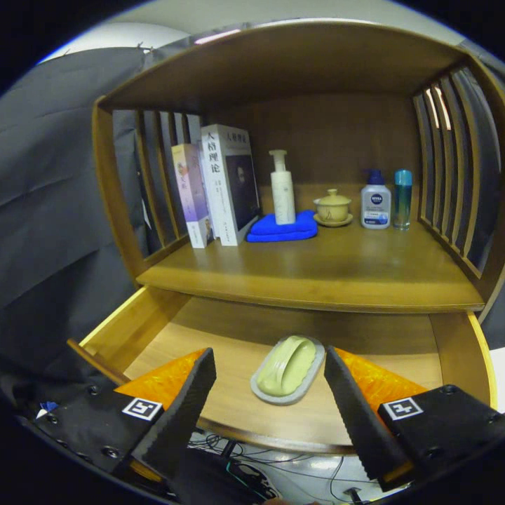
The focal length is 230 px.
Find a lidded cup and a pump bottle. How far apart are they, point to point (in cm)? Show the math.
Lidded cup: at (333, 207), depth ≈ 44.0 cm
Pump bottle: at (282, 188), depth ≈ 44.4 cm
Difference in the image plane ≈ 11.3 cm
Depth difference = 44.4 - 44.0 = 0.4 cm
Total distance = √(difference in the image plane² + depth difference²) = √(11.3² + 0.4²) = 11.3 cm
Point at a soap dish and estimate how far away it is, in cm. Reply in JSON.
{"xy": [288, 369], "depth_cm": 25.7}
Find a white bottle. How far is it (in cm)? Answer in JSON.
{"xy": [375, 200], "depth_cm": 41.2}
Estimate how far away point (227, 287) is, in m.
0.305
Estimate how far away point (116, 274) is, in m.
0.795
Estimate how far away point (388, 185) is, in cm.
45.9
